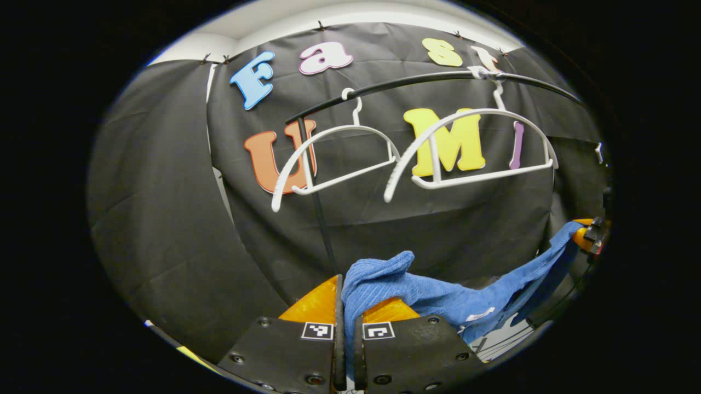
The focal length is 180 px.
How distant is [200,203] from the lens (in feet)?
1.582

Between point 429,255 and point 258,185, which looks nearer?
point 258,185

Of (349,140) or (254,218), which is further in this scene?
(254,218)

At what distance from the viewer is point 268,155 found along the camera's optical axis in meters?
0.594

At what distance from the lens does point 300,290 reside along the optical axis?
811 mm

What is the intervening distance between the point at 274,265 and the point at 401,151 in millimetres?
817

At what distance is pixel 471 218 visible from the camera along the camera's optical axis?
0.668 metres

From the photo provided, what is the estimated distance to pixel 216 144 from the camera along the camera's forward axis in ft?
1.870

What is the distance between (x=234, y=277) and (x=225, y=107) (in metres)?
0.848

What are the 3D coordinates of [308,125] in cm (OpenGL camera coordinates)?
(-15.1, 30.2, -56.0)

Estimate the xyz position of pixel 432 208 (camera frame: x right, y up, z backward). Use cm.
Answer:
(33.4, -3.7, -65.7)

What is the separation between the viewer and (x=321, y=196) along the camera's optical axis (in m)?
0.653

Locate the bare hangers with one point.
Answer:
[465, 148]

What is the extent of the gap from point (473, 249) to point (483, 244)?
68 millimetres

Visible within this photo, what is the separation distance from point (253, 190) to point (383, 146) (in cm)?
54.0

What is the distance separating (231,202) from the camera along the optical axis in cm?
65.4

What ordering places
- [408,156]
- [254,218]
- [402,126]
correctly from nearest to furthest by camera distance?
[408,156] < [402,126] < [254,218]

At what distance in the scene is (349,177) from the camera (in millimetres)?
261
